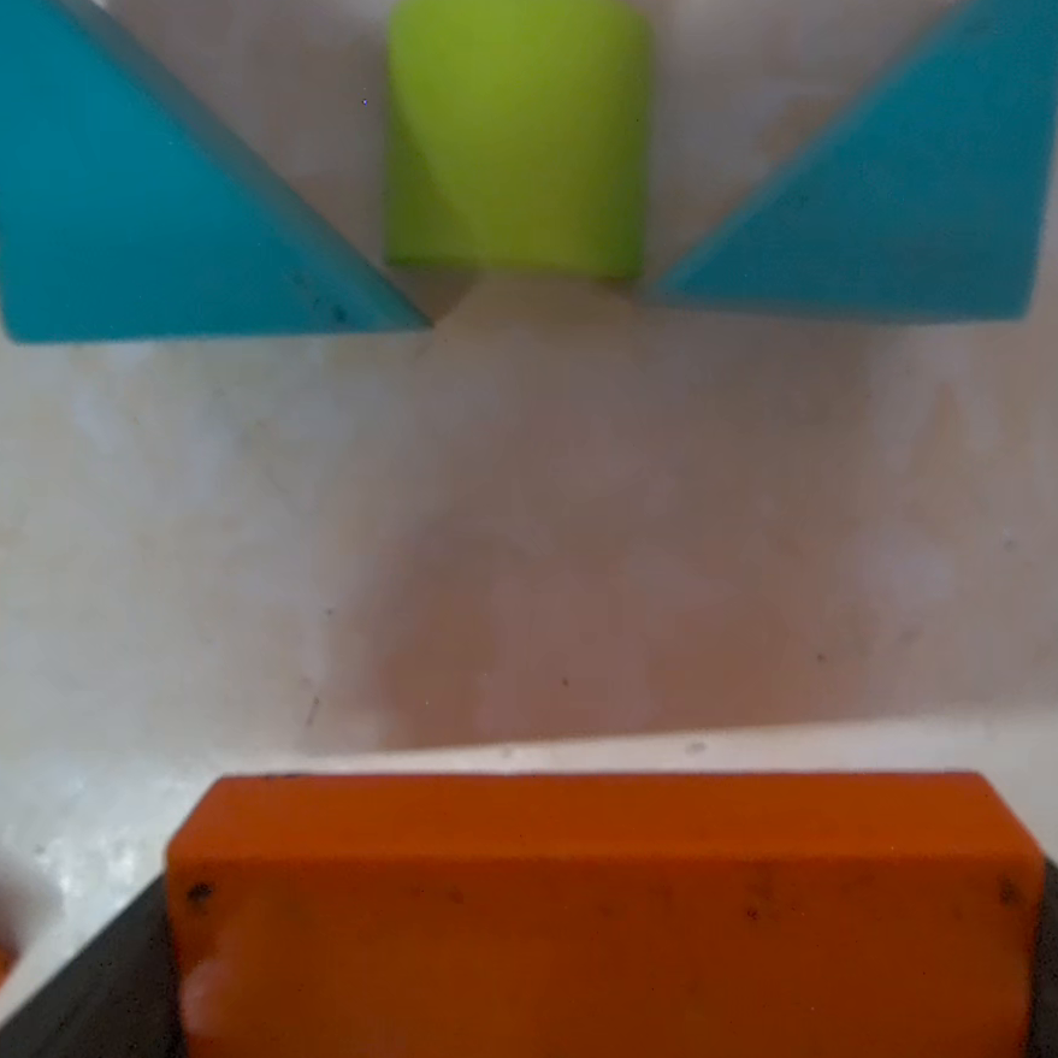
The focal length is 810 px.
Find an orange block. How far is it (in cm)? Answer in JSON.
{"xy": [601, 934], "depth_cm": 8.1}
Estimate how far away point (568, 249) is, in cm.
10.0
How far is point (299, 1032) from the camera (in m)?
0.082
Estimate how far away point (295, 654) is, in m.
0.120
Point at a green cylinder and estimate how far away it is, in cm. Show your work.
Pixel: (514, 123)
Edges: (387, 119), (649, 134)
Apparent size = sqrt((649 - 387)^2 + (134 - 119)^2) = 262 px
True size ≈ 3.3 cm
Depth = focal length * true size / apparent size = 810 * 3.3 / 262 = 10.2 cm
